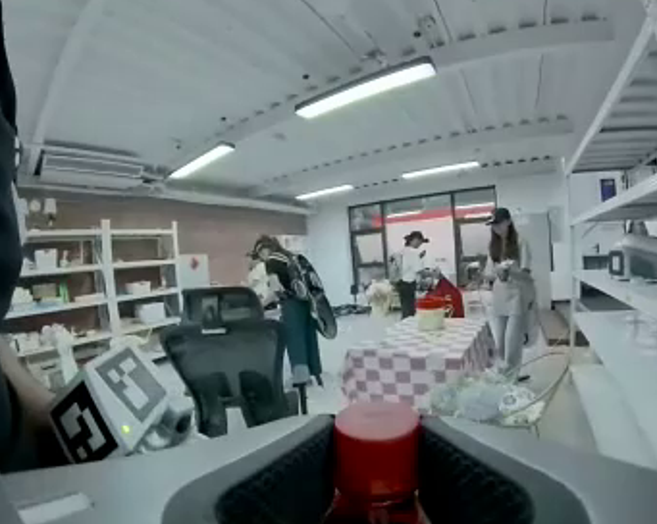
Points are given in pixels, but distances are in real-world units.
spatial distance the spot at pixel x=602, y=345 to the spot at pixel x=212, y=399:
2.16 meters
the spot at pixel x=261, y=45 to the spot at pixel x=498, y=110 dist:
2.70 meters
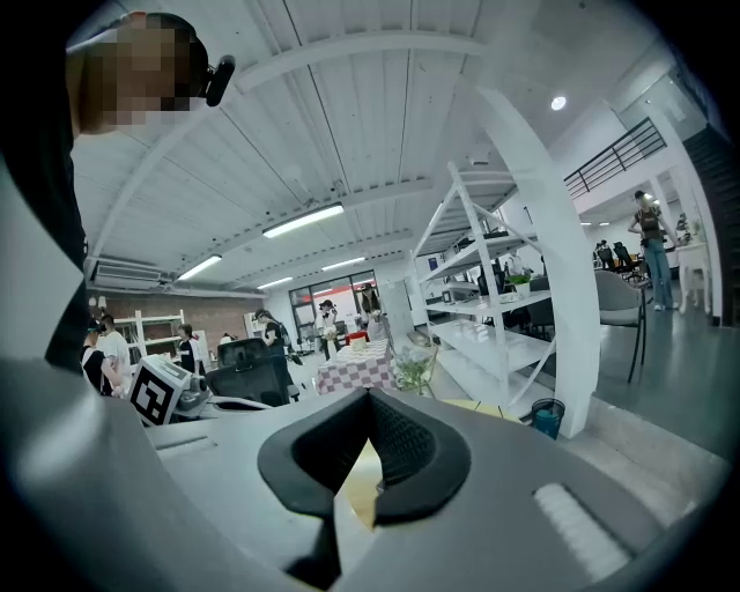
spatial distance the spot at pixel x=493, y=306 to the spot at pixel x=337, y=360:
1.41 meters
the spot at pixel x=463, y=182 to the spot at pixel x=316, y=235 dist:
3.11 meters
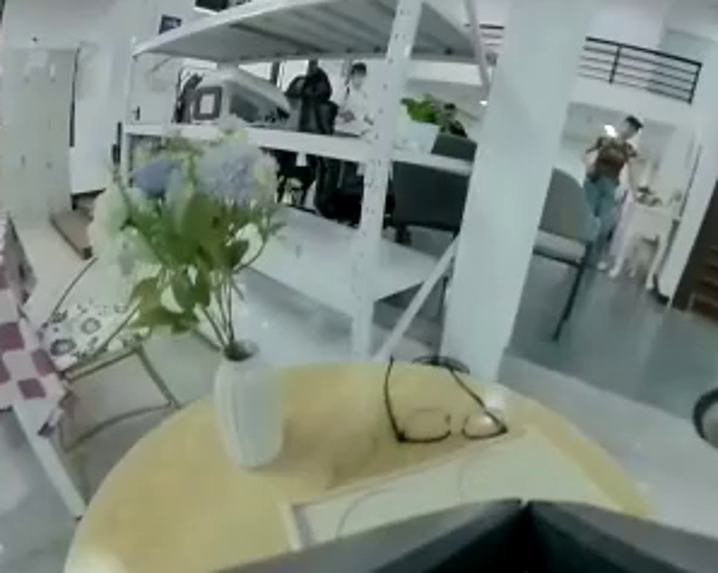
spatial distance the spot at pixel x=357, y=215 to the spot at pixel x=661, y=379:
1.97 meters
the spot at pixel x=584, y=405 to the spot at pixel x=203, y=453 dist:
1.40 meters
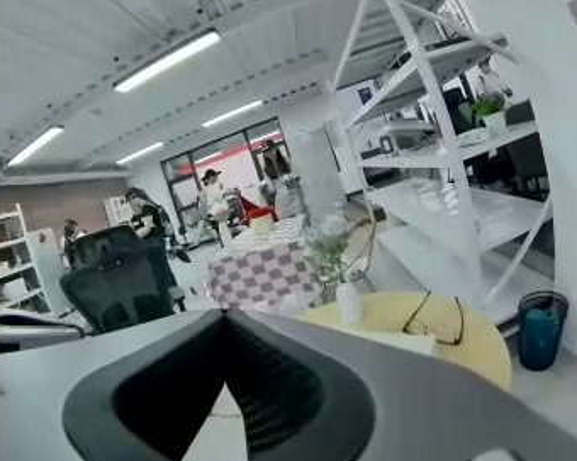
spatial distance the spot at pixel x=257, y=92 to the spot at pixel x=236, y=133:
0.81 meters
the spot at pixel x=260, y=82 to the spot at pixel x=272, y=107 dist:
0.58 meters
